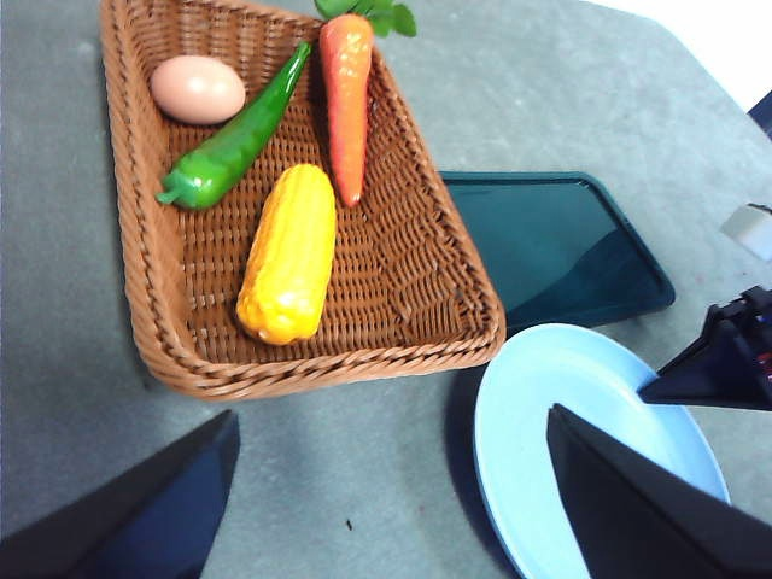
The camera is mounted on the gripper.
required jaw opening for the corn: 46 mm
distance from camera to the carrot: 400 mm
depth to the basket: 246 mm
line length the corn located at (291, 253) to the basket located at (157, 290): 73 mm
